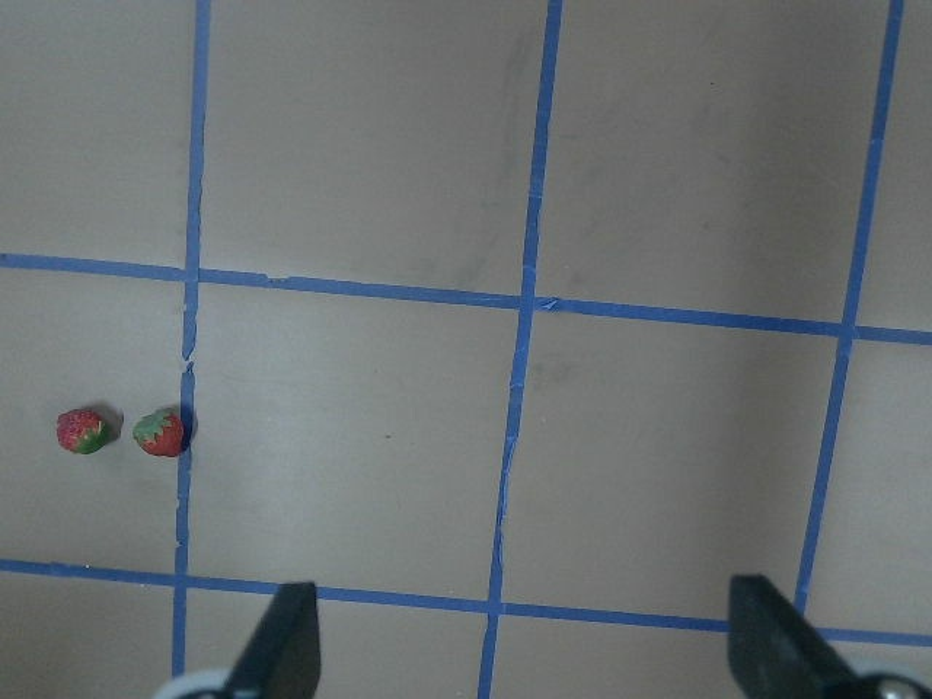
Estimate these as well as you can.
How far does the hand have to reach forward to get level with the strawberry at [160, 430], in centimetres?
31.5

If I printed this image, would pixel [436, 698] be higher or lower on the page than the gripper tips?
lower

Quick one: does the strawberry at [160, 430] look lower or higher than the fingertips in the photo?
higher

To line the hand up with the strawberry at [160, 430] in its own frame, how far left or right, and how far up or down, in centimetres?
23.4 left / 3.1 down

